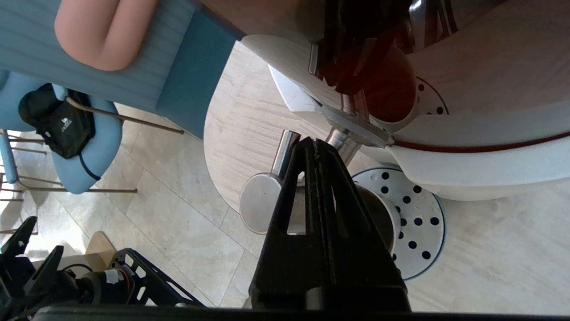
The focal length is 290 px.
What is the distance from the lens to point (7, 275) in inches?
17.93

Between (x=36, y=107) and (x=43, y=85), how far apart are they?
0.114 m

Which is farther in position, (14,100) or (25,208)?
(25,208)

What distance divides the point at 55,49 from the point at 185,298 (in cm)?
79.6

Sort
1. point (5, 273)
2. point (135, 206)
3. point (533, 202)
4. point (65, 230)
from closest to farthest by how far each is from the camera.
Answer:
1. point (533, 202)
2. point (5, 273)
3. point (135, 206)
4. point (65, 230)

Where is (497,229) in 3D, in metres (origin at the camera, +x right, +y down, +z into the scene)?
(0.216, 0.071, 0.294)

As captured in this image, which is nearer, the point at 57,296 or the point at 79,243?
the point at 57,296

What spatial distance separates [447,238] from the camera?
0.319 m

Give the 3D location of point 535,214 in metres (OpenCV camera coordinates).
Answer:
(0.243, 0.052, 0.281)

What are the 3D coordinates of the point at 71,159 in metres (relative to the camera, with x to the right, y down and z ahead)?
(-1.076, -0.008, 1.415)

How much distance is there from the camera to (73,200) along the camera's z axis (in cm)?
244.2

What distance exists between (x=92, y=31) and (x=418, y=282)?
3.346ft

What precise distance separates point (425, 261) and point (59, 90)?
151.1 cm

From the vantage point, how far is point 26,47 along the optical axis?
783mm

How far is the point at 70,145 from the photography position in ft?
4.537

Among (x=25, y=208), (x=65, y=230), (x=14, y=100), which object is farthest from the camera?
(x=25, y=208)

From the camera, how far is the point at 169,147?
1.791m

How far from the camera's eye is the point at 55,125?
1388 mm

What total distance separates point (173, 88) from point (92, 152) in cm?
68.1

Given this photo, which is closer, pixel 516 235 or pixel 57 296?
pixel 516 235

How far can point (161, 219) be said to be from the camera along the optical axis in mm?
1763

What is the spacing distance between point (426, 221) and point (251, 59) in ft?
1.144

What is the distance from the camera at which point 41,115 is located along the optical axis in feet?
4.545
